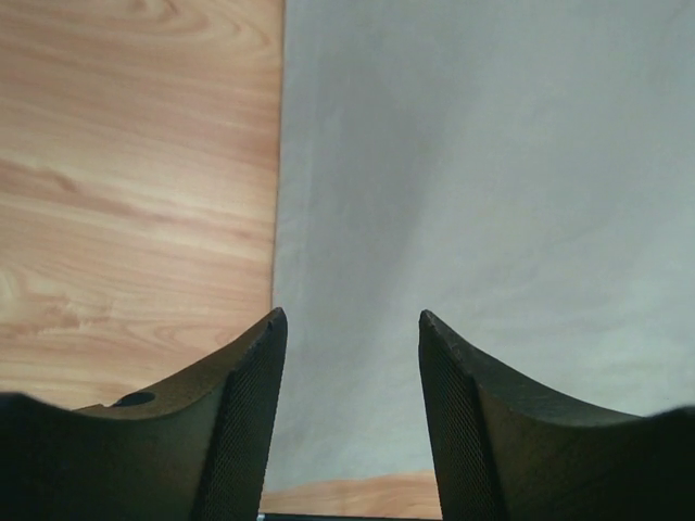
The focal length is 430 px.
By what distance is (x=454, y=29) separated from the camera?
0.902 feet

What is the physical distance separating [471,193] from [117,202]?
243mm

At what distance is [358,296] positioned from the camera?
325 mm

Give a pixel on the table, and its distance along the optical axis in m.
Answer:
[131, 163], 0.262 m

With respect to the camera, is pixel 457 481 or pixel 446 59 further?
pixel 446 59

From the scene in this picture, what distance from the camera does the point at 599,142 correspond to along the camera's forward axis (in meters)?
0.324

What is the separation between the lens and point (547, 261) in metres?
0.351

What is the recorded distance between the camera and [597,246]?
1.169 feet

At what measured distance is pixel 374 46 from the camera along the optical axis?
0.880 ft

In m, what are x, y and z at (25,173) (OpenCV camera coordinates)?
(-0.198, -0.054, 0.251)

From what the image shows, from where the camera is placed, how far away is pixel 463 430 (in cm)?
8.8

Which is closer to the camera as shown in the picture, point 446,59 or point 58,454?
point 58,454

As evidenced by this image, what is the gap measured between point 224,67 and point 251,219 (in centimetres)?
9.6

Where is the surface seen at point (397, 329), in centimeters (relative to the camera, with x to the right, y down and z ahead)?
(3.5, 5.3, 34.2)

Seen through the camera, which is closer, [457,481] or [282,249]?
[457,481]

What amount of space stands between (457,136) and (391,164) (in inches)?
2.04

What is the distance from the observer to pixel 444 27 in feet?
0.897

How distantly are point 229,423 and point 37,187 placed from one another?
0.836 ft
